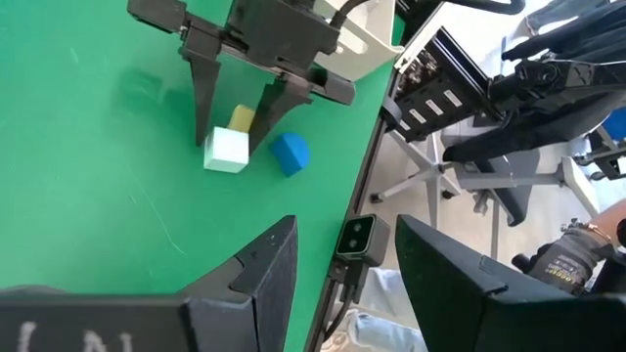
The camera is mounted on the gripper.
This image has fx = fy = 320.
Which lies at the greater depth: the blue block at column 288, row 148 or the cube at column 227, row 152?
The blue block
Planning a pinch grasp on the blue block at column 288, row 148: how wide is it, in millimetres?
Approx. 32 millimetres
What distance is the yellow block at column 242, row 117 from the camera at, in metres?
Approx. 0.282 metres
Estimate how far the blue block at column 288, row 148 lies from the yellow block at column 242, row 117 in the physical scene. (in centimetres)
Approx. 5.2 centimetres
